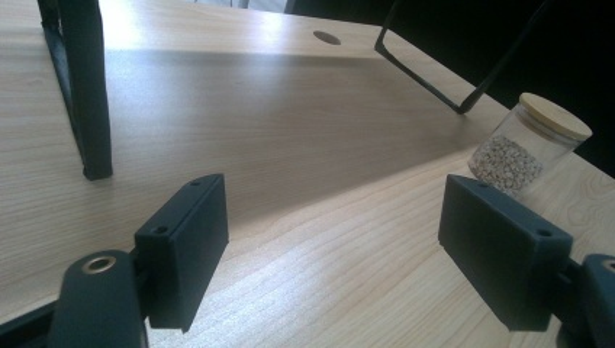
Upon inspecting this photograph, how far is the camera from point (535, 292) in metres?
0.066

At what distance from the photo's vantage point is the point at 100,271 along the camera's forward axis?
60 mm

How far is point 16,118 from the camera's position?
19.9 centimetres

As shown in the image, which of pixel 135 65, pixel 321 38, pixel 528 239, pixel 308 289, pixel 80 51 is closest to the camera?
pixel 528 239

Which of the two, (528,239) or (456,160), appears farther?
(456,160)

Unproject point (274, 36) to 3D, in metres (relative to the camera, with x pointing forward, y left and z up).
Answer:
(0.450, 0.045, 0.196)

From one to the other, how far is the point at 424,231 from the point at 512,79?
23.86 inches

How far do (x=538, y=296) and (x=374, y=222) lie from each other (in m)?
0.165

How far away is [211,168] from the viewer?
0.723 ft

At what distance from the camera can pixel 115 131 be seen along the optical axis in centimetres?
21.8

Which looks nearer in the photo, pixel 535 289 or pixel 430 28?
pixel 535 289

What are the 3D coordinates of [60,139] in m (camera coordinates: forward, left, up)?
(0.197, 0.156, 0.021)

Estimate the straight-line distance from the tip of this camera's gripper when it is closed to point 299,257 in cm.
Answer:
9.0

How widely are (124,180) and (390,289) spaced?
17.6cm

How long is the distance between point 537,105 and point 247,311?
1.004 feet

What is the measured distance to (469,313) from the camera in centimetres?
19.5

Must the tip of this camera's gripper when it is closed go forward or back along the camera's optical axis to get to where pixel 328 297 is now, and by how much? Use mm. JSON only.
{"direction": "forward", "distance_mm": 63}

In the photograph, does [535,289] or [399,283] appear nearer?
[535,289]

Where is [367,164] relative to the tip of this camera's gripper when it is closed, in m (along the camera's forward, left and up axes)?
(0.171, -0.045, 0.015)

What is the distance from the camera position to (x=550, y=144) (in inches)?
11.03

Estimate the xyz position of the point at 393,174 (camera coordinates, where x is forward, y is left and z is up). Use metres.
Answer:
(0.284, -0.079, -0.001)

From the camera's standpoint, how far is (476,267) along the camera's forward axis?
0.273ft

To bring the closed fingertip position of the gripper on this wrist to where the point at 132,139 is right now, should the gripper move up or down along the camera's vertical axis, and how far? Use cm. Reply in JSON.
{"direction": "up", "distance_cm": 3.0}

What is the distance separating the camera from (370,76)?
0.450m

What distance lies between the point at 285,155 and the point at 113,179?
0.397 feet

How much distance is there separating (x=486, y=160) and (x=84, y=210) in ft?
1.127

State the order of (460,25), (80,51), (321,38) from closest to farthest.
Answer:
(80,51), (321,38), (460,25)
